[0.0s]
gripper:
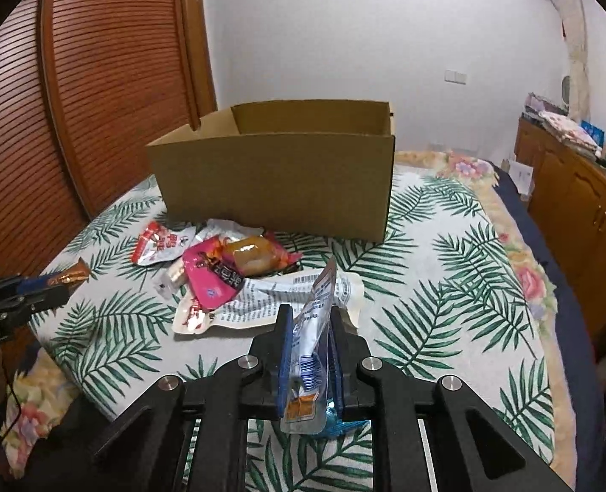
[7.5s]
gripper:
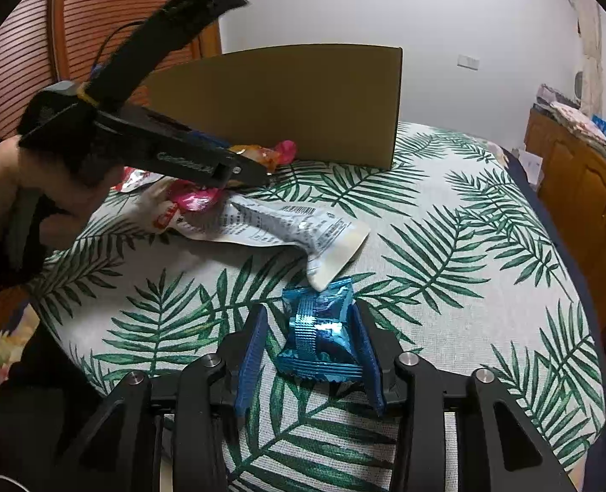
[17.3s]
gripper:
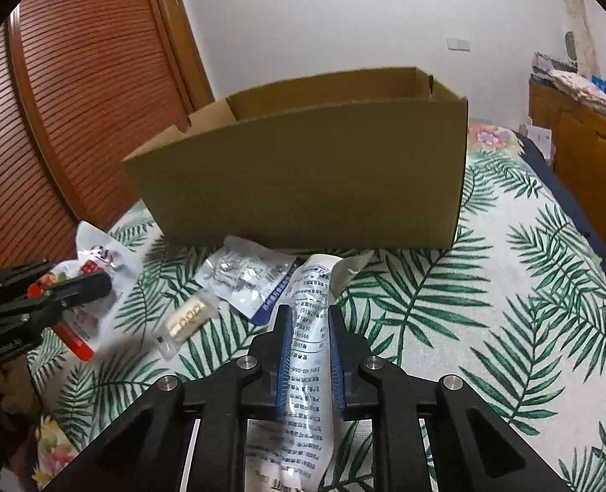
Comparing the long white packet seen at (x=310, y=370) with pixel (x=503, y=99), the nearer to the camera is the long white packet seen at (x=310, y=370).
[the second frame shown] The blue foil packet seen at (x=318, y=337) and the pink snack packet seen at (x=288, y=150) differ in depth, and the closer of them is the blue foil packet.
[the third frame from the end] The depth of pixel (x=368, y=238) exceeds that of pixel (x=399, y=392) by 0.22m.
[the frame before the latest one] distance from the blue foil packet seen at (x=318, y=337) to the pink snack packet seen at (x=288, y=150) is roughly 0.17m
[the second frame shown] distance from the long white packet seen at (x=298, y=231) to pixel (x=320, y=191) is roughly 0.08m
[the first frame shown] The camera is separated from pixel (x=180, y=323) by 0.21m.
